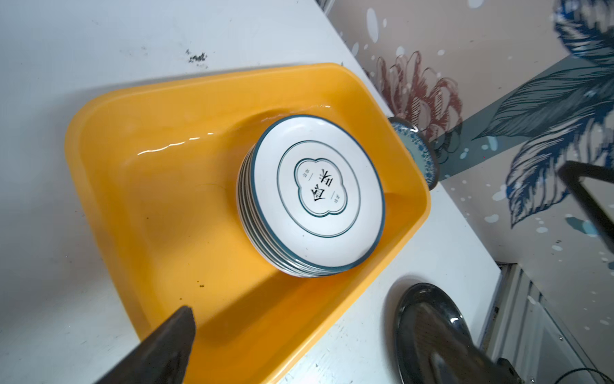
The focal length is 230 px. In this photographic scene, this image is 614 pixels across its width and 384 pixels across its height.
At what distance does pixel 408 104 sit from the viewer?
1.741 ft

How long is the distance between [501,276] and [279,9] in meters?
0.667

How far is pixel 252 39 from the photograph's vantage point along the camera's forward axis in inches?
15.02

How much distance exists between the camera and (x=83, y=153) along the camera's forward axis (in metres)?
0.163

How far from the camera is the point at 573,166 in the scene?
21.1cm

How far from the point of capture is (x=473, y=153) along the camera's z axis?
0.478 metres

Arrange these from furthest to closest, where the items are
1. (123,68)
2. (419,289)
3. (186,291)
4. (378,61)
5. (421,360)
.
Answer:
(378,61) > (419,289) > (123,68) > (186,291) > (421,360)

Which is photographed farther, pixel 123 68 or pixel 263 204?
pixel 123 68

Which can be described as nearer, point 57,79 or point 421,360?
point 421,360

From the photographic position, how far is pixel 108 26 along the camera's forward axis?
0.275 m

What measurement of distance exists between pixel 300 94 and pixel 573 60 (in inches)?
15.52

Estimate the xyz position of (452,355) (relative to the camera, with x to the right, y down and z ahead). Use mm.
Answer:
(46, 48, 75)

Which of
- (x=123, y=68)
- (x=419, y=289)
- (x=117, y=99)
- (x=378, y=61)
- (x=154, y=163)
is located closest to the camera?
(x=117, y=99)

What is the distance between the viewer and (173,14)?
32.7cm

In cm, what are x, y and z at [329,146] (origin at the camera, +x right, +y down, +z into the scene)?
(3.0, -5.7, 30.8)

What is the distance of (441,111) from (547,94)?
0.156 m

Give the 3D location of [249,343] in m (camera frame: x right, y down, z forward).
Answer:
(-0.055, 0.134, 0.223)

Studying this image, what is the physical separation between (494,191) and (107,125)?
2.052ft

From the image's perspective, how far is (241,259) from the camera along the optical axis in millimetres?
252

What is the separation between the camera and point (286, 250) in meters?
0.221

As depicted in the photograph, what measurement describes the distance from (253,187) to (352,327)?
202 millimetres

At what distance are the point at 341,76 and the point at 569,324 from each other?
663 mm

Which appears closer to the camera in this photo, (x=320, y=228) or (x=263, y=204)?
(x=263, y=204)
